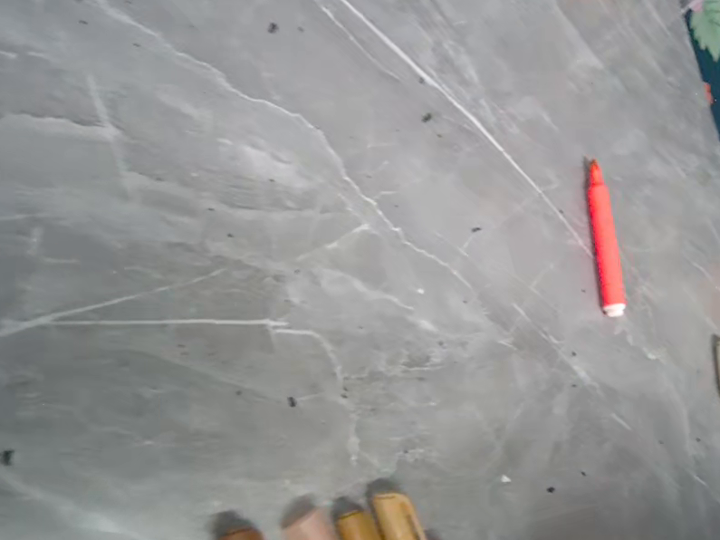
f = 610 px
Question: Report the depth value at the spot at pixel (540, 354). Say it as you would aloud.
Answer: three hundred seventy-one millimetres

Question: I wonder if the spot at pixel (657, 331) is further away from the camera than the spot at pixel (394, 272). True or false?
Answer: true

Question: Now determine: the spot at pixel (542, 100) or the spot at pixel (537, 419), which is farther from the camera?
Answer: the spot at pixel (542, 100)

Question: Can you tell if the spot at pixel (664, 52) is closer to the camera than the spot at pixel (369, 471)? True or false?
Answer: false

Question: The spot at pixel (542, 100) from the spot at pixel (537, 419), distance? Say it as you would aloud.
Answer: two hundred forty-three millimetres

Question: How much is the distance from the spot at pixel (664, 52) to the spot at pixel (394, 272)? Say it as you would aloud.
Answer: four hundred ninety-one millimetres

